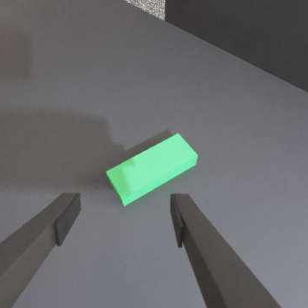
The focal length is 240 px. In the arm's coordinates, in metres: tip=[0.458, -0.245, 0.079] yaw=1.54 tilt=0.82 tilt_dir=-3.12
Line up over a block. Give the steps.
Block: pixel (151, 168)
Going straight down, the gripper lands at: (137, 238)
Offset right in the image ≈ 0.012 m
Offset up in the image ≈ 0.053 m
Image right, in the arm's axes = (cos(yaw), sin(yaw)) = (cos(1.54), sin(1.54)) = (0.031, 1.000)
Image up, in the arm's axes = (-sin(yaw), cos(yaw)) = (-1.000, 0.031)
Move = offset right × image right + offset up × image up = 0.012 × (0.031, 1.000) + 0.053 × (-1.000, 0.031) = (-0.053, 0.014) m
New position = tip + move = (0.458, -0.245) + (-0.053, 0.014) = (0.405, -0.231) m
Length of the move = √((-0.053)² + 0.014²) = 0.055 m
Lined up before the move (within 0.02 m)? 0.055 ≥ 0.02, so no
